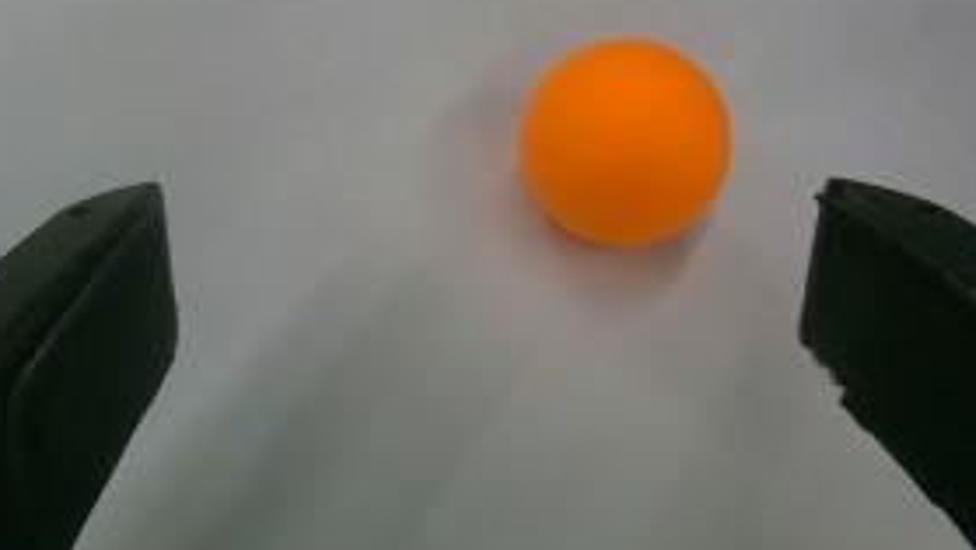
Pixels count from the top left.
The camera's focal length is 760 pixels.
The breadth of the orange ball is about 0.04 metres.
